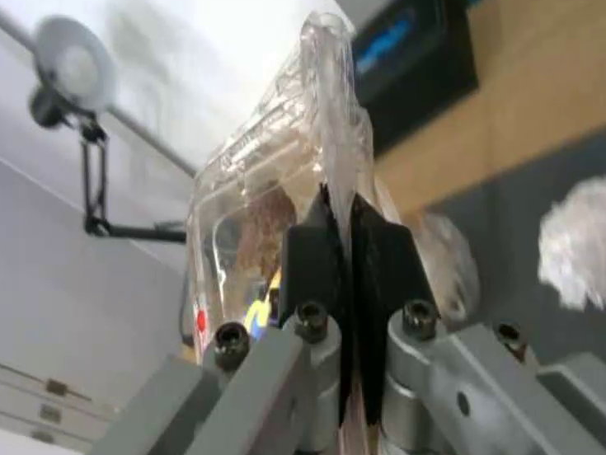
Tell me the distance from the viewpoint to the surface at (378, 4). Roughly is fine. About 769 millimetres.
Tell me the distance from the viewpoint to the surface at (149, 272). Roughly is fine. About 1299 millimetres.
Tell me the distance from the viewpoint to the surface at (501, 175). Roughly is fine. About 454 millimetres.
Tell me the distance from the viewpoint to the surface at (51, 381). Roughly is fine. About 1032 millimetres.
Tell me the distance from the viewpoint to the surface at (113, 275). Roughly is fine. About 1211 millimetres.
